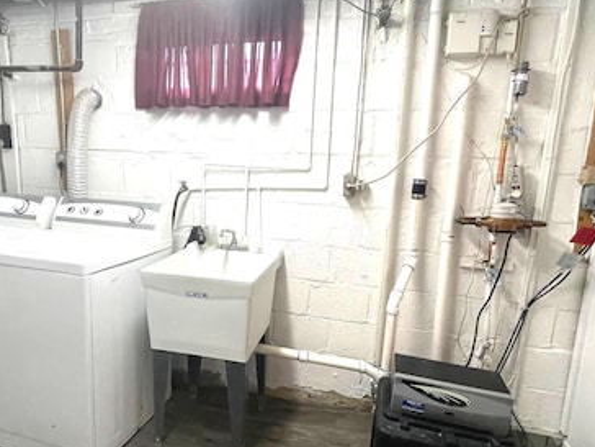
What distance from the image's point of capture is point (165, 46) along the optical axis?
6.88ft

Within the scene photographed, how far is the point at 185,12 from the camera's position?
6.75ft

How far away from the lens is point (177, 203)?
2.17m

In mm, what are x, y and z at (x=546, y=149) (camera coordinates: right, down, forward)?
(1072, -312, 1893)

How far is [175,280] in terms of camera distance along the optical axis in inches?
61.4

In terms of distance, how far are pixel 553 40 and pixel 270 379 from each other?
2097 mm

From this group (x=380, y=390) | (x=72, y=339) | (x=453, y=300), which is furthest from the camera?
(x=453, y=300)

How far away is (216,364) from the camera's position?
2250 millimetres

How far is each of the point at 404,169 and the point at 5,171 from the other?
2.46 m

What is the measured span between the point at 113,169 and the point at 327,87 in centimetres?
130

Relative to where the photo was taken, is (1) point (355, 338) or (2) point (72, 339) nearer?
(2) point (72, 339)

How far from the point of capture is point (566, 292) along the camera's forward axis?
6.38 feet

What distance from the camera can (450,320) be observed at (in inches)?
79.6

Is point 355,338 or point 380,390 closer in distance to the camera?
point 380,390

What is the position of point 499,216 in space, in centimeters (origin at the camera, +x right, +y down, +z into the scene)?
(84, -2, 179)

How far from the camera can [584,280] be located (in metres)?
1.93

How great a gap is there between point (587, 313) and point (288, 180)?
148cm

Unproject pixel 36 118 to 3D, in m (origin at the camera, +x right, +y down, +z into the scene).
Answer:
(-1.62, -0.64, 2.33)

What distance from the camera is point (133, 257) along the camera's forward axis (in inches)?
66.2

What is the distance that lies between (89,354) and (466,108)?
1.91 metres

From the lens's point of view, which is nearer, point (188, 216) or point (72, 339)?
point (72, 339)

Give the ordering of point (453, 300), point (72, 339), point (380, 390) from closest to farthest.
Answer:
point (72, 339) → point (380, 390) → point (453, 300)

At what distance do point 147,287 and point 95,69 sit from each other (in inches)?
56.0
